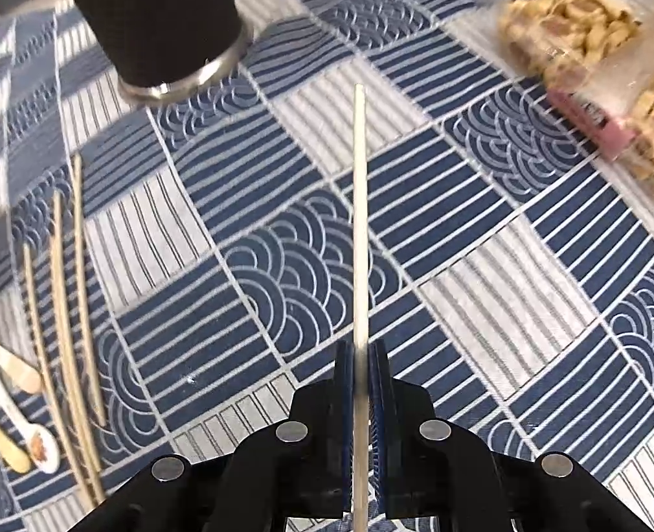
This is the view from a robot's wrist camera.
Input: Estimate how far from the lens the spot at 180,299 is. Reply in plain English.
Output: That's 21.4 cm.
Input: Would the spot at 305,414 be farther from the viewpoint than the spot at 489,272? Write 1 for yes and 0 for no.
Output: 0
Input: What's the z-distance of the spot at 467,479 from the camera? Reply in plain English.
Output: 6.4 cm, roughly.
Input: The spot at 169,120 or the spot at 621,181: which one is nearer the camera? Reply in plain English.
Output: The spot at 621,181, by the look of it.
